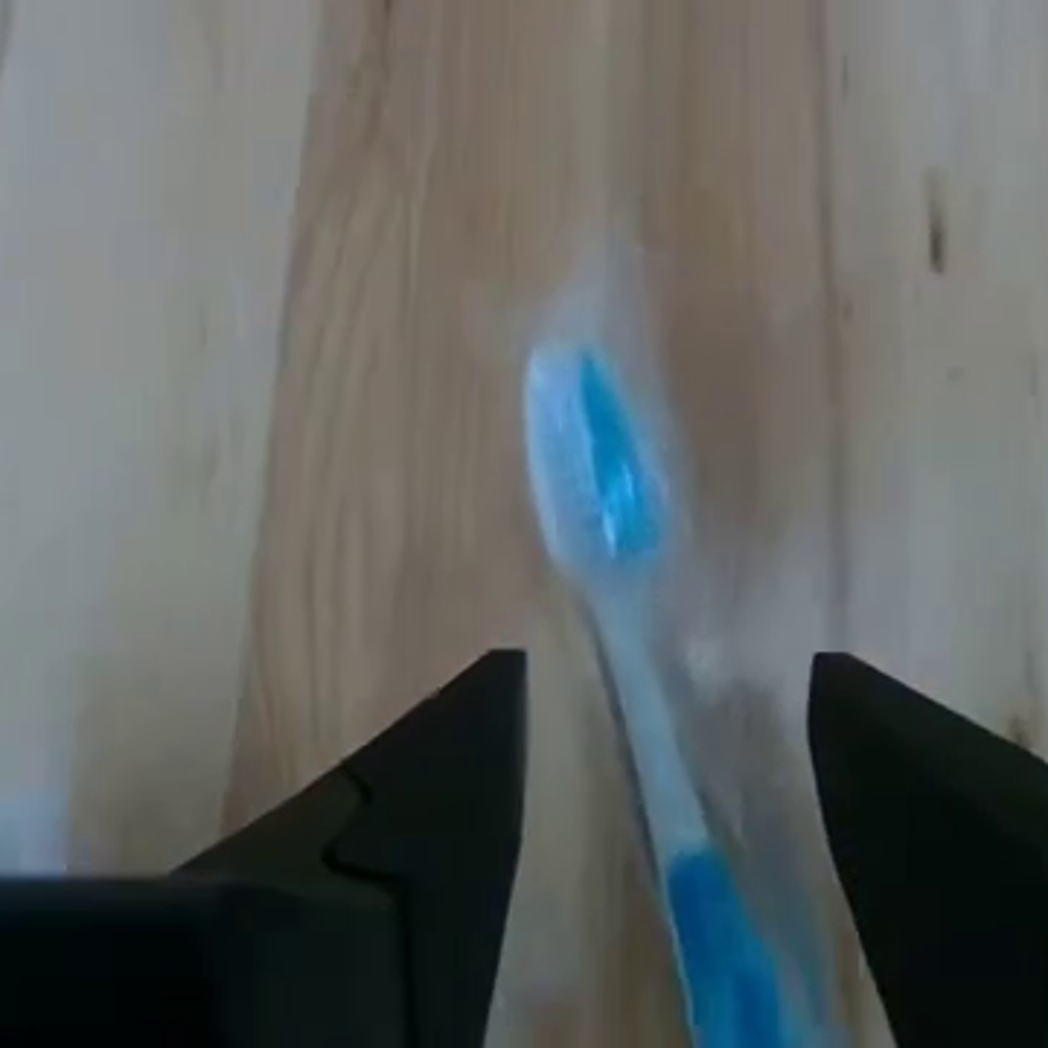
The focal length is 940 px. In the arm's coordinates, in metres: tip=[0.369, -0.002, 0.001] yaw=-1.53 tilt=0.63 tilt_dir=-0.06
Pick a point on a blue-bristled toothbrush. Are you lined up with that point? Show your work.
Blue-bristled toothbrush: at (601, 496)
Spot straight below the gripper: (654, 693)
Error right in the picture ≈ -0.007 m
Error up in the picture ≈ 0.026 m
Picture right, in the arm's axes = (cos(yaw), sin(yaw)) = (cos(-1.53), sin(-1.53)) = (0.041, -0.999)
Picture up, in the arm's axes = (-sin(yaw), cos(yaw)) = (0.999, 0.041)
Move = error right * picture right + error up * picture up = -0.007 * (0.041, -0.999) + 0.026 * (0.999, 0.041) = (0.026, 0.008) m
New position = tip + move = (0.369, -0.002) + (0.026, 0.008) = (0.395, 0.006) m
Length of the move = sqrt(0.026^2 + 0.008^2) = 0.027 m
Lined up (within 0.02 m)? 0.027 >= 0.02, so no
